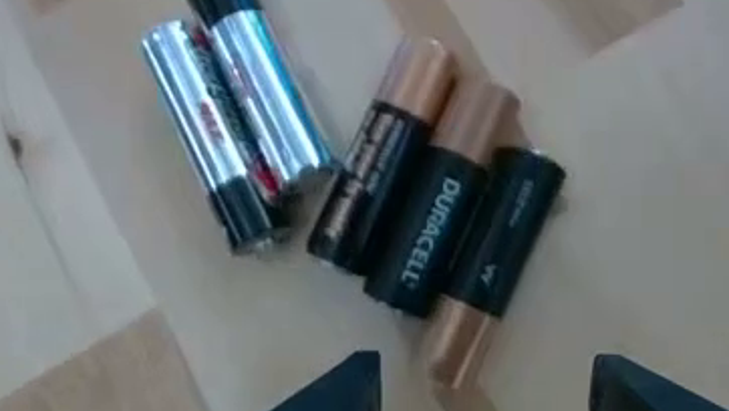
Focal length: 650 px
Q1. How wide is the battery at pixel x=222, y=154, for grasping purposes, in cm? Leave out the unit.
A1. 1.3

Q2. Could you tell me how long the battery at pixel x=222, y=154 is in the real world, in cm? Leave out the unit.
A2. 5.0

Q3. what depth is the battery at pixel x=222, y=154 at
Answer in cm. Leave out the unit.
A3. 12.9

